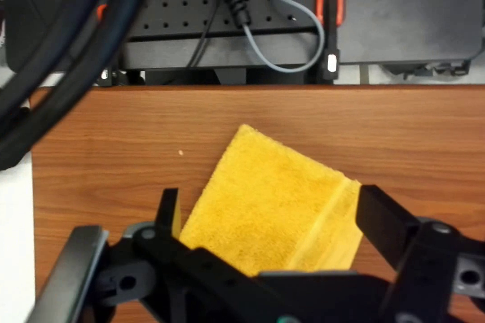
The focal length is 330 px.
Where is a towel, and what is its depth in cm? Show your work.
Position in the image: (266, 197)
Edge pixels: (208, 181), (354, 255)
Size in pixels = √((354 - 208)² + (255 - 181)²) = 164 px
Real size ≈ 18.4 cm
Depth = focal length × real size / size in pixels = 330 × 18.4 / 164 = 37.0 cm
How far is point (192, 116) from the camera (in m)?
0.399
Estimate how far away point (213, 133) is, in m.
0.398
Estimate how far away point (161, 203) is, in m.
0.137
